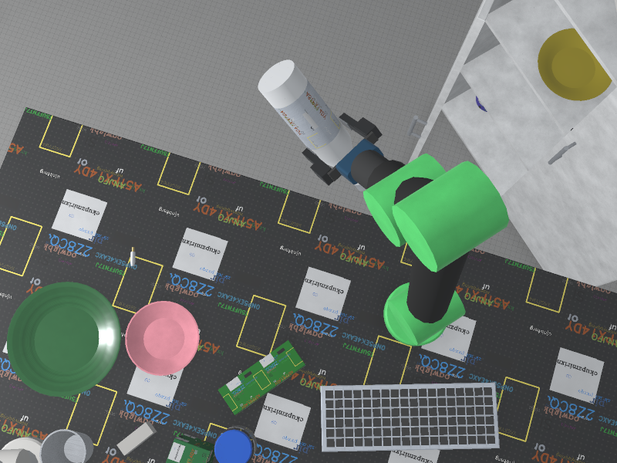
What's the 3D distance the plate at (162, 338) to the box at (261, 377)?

About 0.25 metres.

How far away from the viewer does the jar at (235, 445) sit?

About 1.44 metres.

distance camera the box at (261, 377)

About 1.46 metres.

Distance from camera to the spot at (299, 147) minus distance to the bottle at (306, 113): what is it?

About 1.19 metres.

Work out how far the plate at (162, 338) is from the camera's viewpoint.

About 1.58 metres.

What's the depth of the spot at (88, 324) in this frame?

About 1.58 metres.

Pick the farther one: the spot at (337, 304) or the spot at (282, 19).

The spot at (282, 19).

